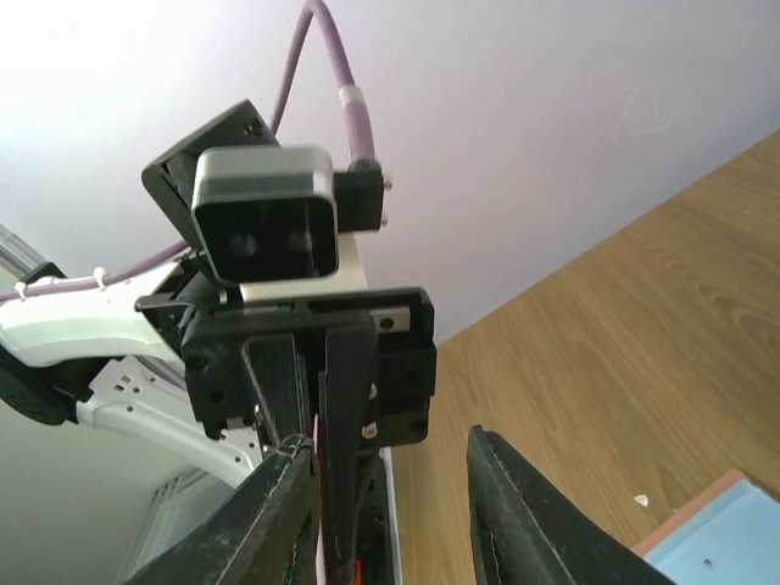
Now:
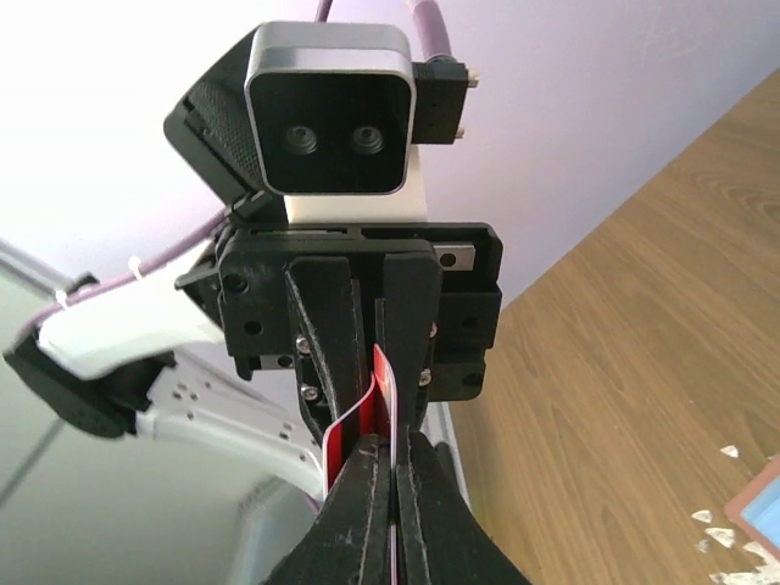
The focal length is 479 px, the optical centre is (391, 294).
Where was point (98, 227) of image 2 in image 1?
[58, 186]
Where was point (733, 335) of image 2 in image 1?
[658, 396]
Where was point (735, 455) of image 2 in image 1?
[645, 504]
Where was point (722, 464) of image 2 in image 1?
[633, 511]
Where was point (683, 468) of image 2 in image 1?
[599, 510]
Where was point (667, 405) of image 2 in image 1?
[593, 450]
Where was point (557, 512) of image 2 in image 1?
hidden
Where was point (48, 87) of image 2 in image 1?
[32, 32]
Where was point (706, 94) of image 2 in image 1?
[664, 172]
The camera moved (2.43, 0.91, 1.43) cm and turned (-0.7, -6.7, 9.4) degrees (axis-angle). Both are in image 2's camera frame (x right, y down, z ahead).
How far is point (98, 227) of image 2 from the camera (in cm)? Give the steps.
In image 1: (58, 186)
Lens distortion: small
Corrected for the turn = (58, 186) rotated by (0.7, 6.7, -9.4) degrees = (122, 235)
Shift in x = 122 − 98 = 24 px
Pixels from centre = 122 − 391 = -269 px
Depth = (focal length × move right − pixels from centre × move ahead) / shift = (479 × 2.43 − (-269) × 1.43) / 24 = (1163.97 − (-384.67)) / 24 = 1548.64 / 24 = 64.5 cm
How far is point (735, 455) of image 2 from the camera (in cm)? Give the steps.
In image 1: (645, 504)
Lens distortion: small
Corrected for the turn = (645, 504) rotated by (0.7, 6.7, -9.4) degrees = (754, 461)
Shift in x = 754 − 735 = 19 px
Pixels from centre = 754 − 391 = 363 px
Depth = (focal length × move right − pixels from centre × move ahead) / shift = (479 × 2.43 − 363 × 1.43) / 19 = (1163.97 − 519.09) / 19 = 644.88 / 19 = 33.9 cm
